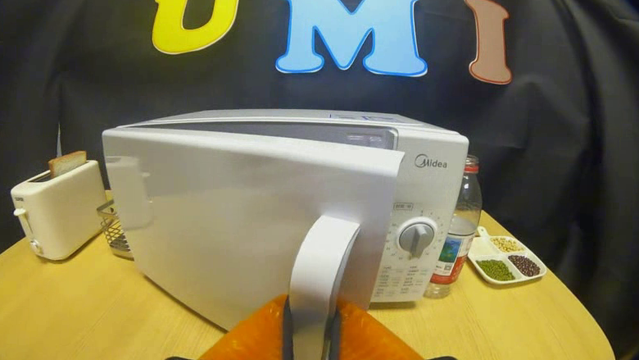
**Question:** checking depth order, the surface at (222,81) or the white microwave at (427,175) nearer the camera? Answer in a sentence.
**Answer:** The surface at (222,81) and the white microwave at (427,175) differ in depth, and the closer of them is the white microwave at (427,175).

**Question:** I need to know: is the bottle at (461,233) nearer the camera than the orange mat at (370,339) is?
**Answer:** No.

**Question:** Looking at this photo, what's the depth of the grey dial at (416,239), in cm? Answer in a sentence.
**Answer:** From the lens, the grey dial at (416,239) is about 23.7 cm away.

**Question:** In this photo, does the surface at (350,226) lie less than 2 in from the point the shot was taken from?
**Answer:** No.

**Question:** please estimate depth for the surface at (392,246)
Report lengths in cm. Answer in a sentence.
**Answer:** Along the camera's viewing axis, the surface at (392,246) is 25.0 cm out.

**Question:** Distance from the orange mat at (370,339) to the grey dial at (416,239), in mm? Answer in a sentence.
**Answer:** Measured in 3D, the distance from the grey dial at (416,239) to the orange mat at (370,339) is 163 mm.

